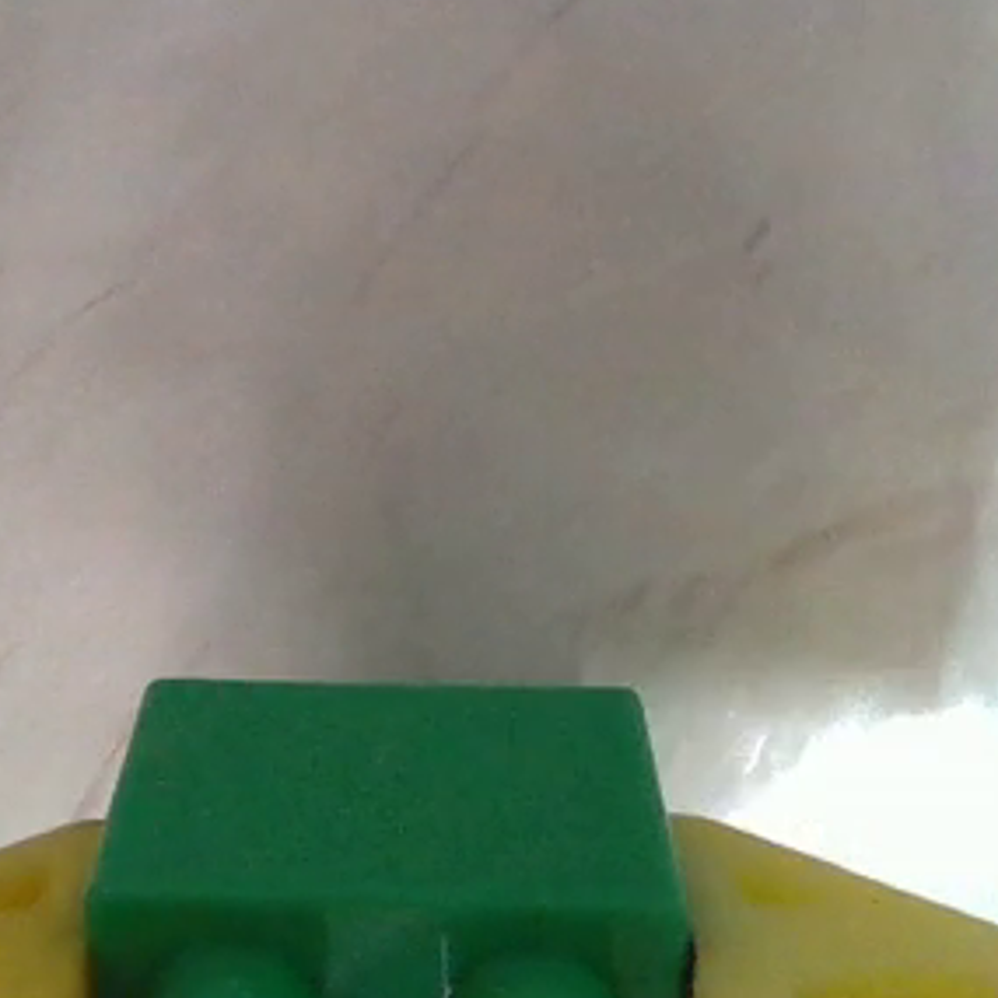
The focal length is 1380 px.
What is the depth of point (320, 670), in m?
0.114
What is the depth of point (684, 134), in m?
0.093
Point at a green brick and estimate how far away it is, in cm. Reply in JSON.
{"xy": [390, 915], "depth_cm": 7.0}
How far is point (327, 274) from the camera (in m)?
0.102
